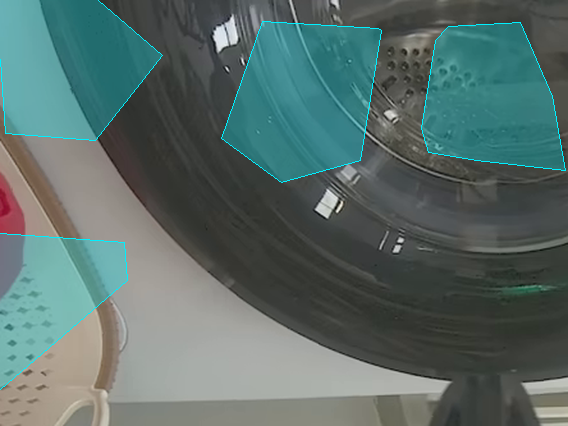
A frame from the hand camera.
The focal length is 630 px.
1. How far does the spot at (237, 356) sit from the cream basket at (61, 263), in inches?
6in
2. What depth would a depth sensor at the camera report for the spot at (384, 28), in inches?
18in
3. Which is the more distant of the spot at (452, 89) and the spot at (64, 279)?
The spot at (64, 279)
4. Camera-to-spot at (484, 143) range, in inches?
18in
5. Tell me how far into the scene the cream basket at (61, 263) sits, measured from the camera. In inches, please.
22in
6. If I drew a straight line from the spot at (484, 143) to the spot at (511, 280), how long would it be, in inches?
4in
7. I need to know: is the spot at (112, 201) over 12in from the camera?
Yes
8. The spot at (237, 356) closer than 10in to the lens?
No
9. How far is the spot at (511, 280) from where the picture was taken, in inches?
16in
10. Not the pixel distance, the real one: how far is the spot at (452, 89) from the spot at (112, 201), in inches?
10in
